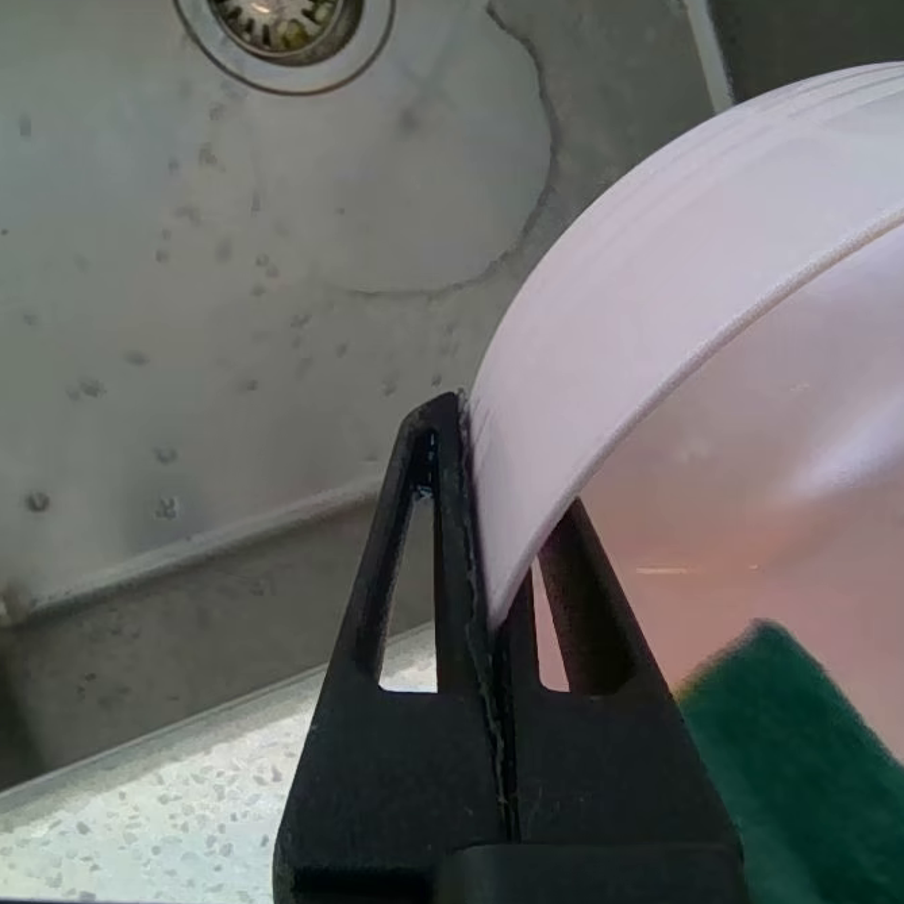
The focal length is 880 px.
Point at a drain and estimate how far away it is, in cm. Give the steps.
Pixel: (289, 24)
Endpoints: (189, 31), (388, 31)
Apparent span = 388 - 189 = 199 px
Real span ≈ 10.5 cm
Depth = focal length * real span / apparent span = 880 * 10.5 / 199 = 46.4 cm
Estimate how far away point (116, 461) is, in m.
0.43
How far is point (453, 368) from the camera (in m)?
0.47
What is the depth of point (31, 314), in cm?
42.2
